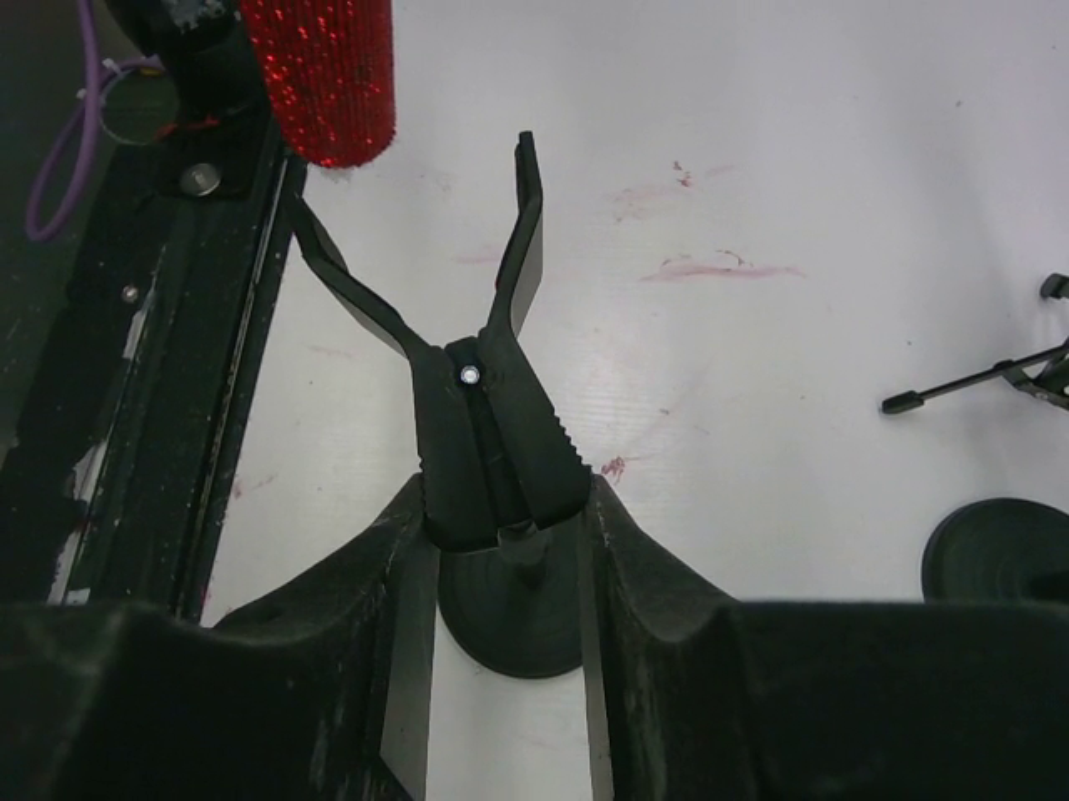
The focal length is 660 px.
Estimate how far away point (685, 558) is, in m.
0.380
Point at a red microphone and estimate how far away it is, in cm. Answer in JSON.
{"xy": [324, 50], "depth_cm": 17.0}
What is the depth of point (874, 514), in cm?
38.8
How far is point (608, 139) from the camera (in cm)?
50.2
